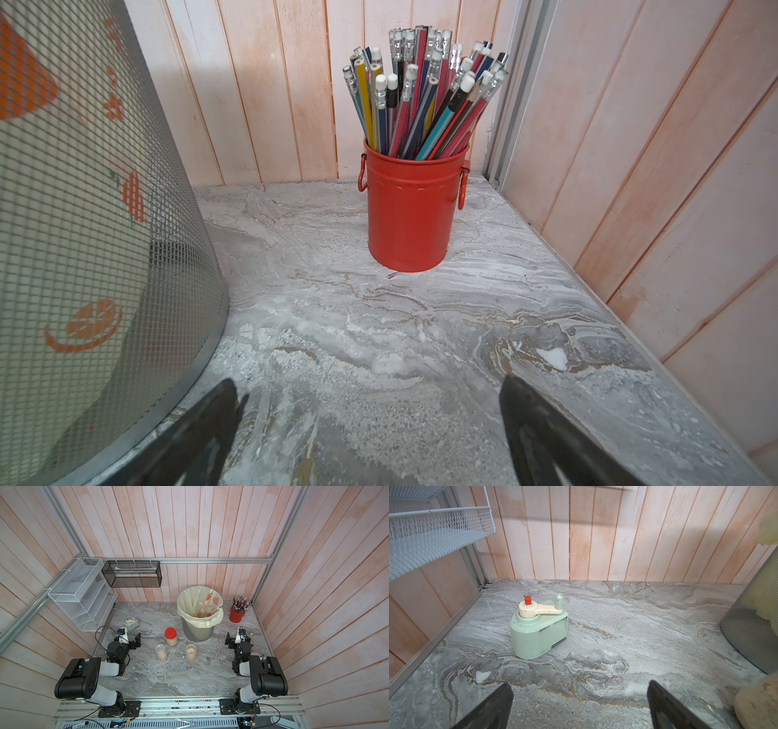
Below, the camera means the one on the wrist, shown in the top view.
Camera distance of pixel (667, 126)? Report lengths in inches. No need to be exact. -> Around 10 inches
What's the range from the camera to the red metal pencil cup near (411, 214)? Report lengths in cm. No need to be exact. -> Around 25 centimetres
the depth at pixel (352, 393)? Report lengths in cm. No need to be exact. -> Around 20 centimetres
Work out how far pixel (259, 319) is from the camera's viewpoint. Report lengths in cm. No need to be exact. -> Around 25 centimetres
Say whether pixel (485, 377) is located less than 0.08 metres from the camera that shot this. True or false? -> False
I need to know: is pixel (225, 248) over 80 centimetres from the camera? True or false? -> False
